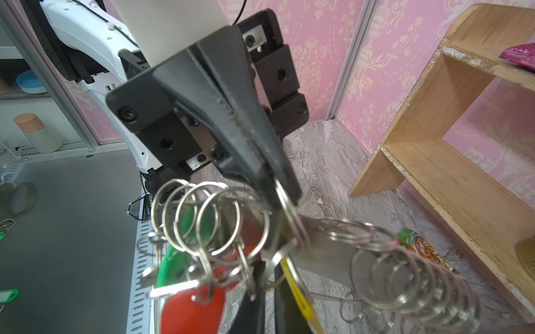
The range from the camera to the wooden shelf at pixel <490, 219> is 34.8 centimeters.
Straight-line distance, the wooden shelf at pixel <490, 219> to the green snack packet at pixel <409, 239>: 20.9 centimeters.
